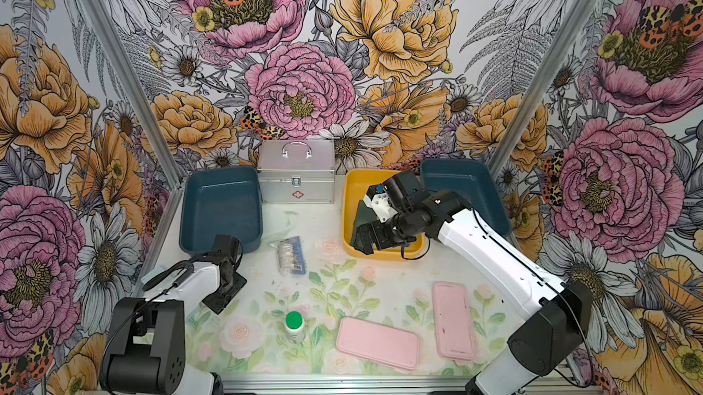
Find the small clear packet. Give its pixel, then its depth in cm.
(290, 259), 98.4 cm
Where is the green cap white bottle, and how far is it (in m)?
(294, 323), 0.791 m
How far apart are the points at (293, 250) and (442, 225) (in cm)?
55.6
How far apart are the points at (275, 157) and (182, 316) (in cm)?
69.7
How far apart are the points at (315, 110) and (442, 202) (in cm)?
62.0
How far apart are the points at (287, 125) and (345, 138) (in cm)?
20.6
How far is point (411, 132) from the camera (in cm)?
112.5
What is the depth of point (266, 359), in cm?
83.2
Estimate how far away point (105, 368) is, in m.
0.442
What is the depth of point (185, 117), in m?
1.080
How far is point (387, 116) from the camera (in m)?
1.077
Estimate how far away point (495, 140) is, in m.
1.161
